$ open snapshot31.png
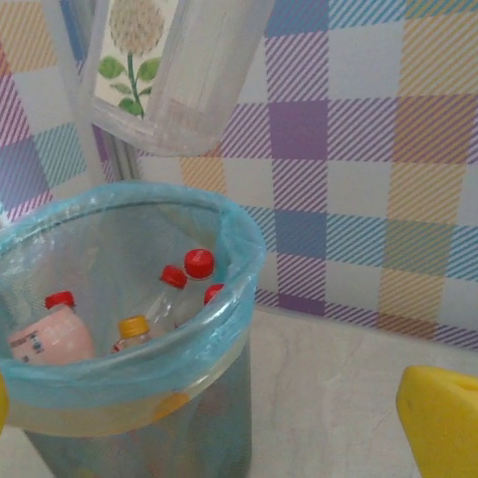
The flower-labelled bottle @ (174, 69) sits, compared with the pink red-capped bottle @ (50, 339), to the right in the photo.
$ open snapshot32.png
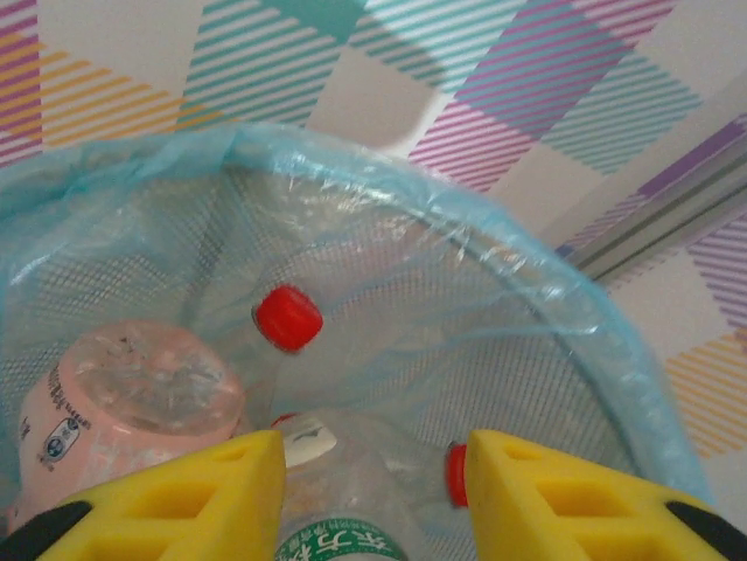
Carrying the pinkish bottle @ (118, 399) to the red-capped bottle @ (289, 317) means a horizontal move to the right in the frame.
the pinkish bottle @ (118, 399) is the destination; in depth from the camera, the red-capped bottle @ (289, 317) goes closer
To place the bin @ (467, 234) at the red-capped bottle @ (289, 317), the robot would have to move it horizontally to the left in the image.
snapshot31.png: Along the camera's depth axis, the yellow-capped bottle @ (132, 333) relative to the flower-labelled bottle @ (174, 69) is farther.
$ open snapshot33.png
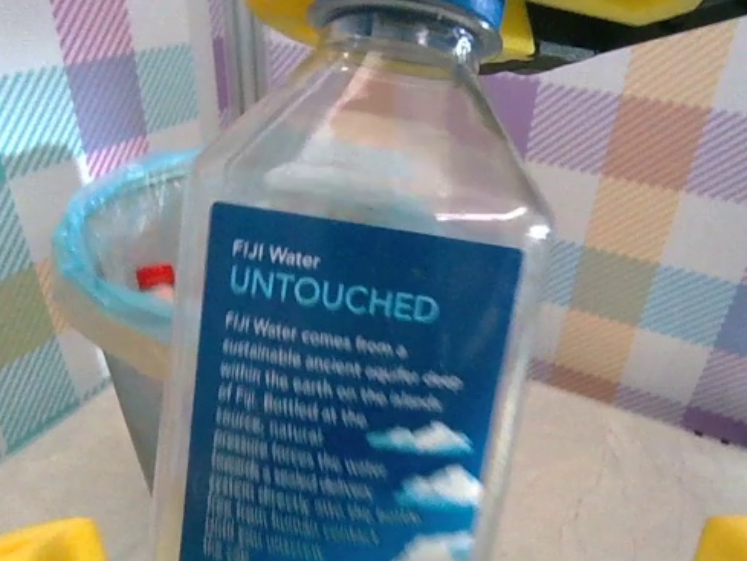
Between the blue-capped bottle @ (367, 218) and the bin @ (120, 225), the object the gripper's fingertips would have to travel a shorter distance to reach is the blue-capped bottle.
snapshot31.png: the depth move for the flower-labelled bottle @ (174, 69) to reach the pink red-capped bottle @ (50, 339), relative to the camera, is farther
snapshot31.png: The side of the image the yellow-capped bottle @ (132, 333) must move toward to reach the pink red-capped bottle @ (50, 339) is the left.
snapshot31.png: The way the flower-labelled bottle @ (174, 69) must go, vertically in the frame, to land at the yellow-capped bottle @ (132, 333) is down.
